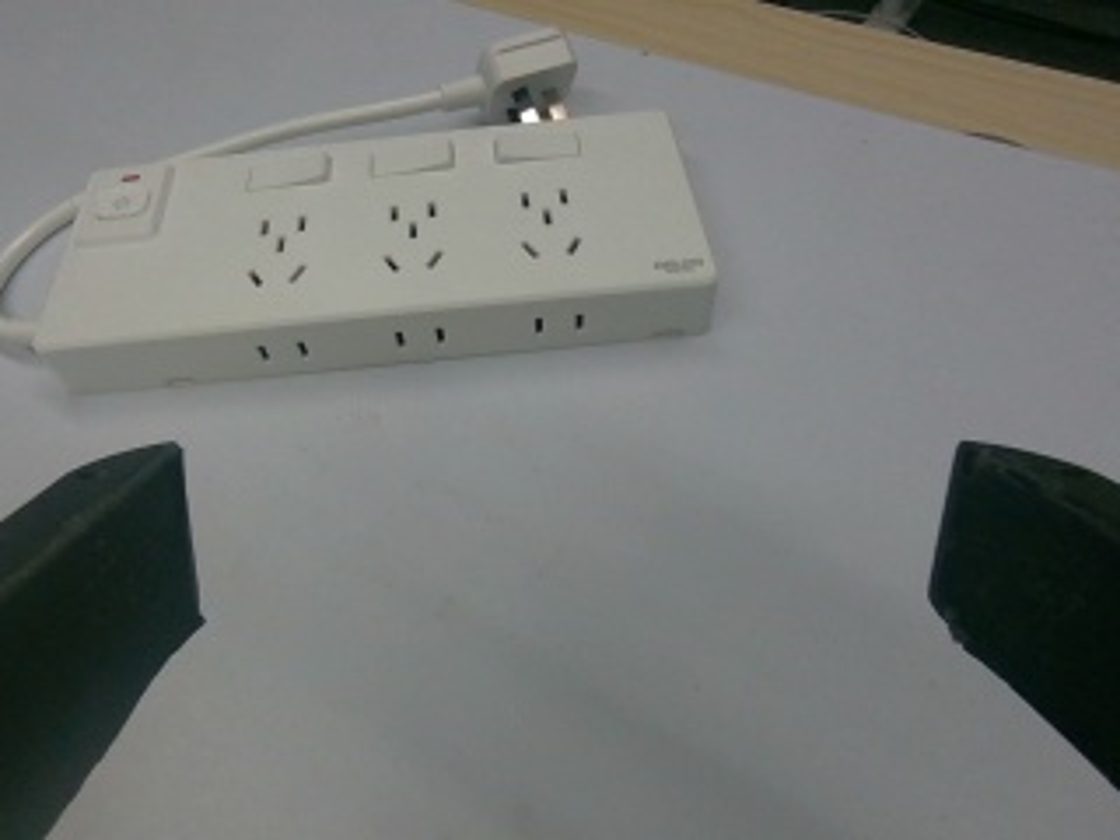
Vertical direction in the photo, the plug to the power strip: down.
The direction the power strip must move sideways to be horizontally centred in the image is right.
